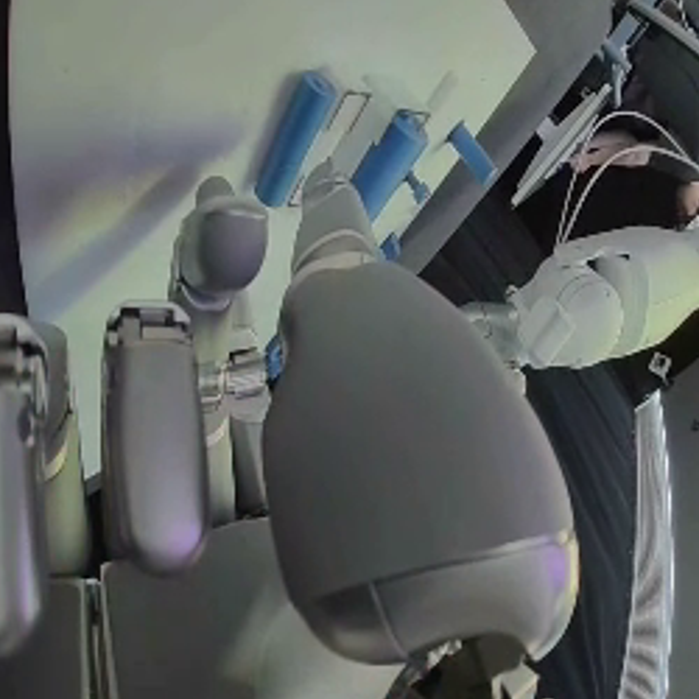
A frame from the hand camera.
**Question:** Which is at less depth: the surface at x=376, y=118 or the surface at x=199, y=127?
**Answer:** The surface at x=199, y=127

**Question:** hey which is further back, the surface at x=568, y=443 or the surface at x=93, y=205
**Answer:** The surface at x=568, y=443

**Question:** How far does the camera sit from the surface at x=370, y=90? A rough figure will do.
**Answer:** 14 cm

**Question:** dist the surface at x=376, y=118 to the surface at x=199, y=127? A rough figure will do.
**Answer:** 8 cm

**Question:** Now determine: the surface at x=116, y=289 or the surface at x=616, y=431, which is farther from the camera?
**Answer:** The surface at x=616, y=431

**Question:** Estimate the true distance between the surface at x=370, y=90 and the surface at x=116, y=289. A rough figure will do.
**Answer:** 13 cm

